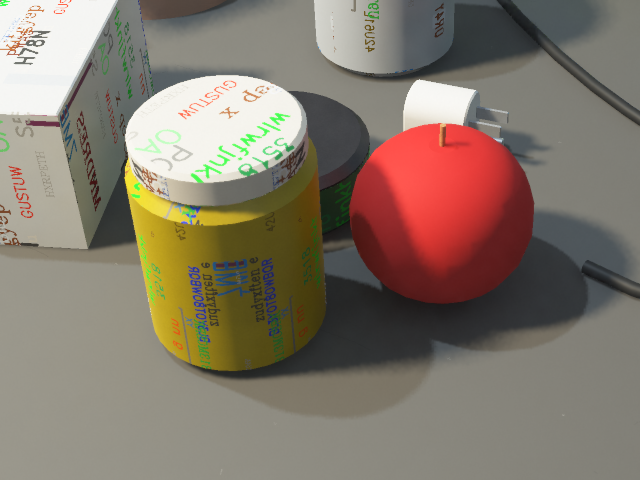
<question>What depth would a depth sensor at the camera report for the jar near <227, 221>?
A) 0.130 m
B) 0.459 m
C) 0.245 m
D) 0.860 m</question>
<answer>B)</answer>
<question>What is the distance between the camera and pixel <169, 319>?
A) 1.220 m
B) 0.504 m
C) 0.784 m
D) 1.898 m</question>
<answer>B)</answer>
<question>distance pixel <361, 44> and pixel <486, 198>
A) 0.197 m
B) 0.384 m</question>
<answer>A)</answer>
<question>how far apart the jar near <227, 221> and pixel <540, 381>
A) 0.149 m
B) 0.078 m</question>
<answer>A)</answer>
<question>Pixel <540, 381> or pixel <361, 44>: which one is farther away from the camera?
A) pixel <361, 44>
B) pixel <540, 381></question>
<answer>A)</answer>
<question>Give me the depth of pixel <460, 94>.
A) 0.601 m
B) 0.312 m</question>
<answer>A)</answer>
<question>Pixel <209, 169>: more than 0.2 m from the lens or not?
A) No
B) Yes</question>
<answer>B)</answer>
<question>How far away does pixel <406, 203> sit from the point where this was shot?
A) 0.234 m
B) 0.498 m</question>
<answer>B)</answer>
